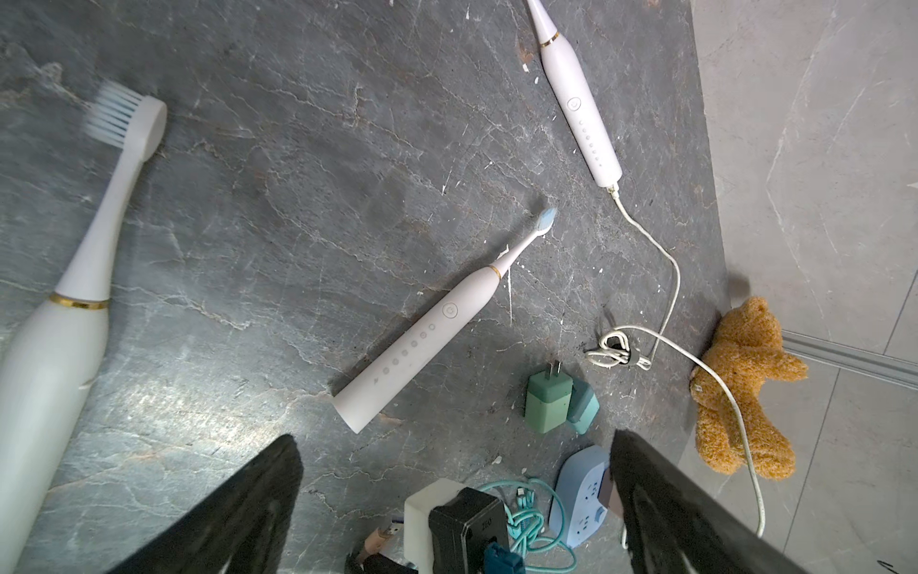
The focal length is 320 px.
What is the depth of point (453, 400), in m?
0.261
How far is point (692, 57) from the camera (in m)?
0.401
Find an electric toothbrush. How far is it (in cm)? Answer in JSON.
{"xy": [361, 399], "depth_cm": 18.8}
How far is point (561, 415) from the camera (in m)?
0.314
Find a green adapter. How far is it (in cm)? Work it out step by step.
Position in the image: (550, 387)
Opposite edges: (527, 394), (570, 400)
Size in pixels = √((570 − 527)² + (400 − 394)²) = 43 px
Real size ≈ 4.4 cm
Distance = focal length × real size / size in pixels = 320 × 4.4 / 43 = 32.7 cm
